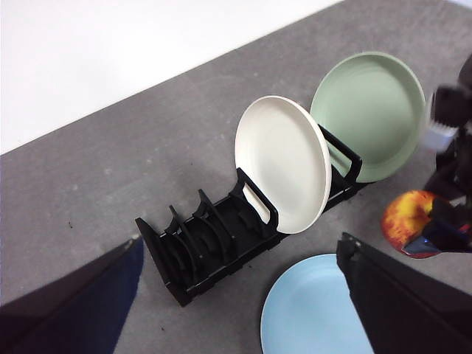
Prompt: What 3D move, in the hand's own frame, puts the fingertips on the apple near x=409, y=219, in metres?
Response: Right by 0.178 m, down by 0.095 m, forward by 0.204 m

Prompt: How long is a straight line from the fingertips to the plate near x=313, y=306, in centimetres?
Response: 36.2 cm

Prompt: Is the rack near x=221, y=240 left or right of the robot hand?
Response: Left

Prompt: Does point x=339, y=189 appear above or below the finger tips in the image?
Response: Above

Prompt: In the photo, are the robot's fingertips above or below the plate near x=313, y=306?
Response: Above

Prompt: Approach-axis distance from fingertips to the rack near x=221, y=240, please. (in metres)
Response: 0.327 m

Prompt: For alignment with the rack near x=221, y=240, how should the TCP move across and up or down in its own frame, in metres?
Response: Left by 0.030 m, down by 0.195 m

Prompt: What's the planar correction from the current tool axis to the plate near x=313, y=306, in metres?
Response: Right by 0.097 m, down by 0.247 m

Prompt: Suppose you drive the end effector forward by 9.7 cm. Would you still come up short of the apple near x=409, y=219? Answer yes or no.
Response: Yes

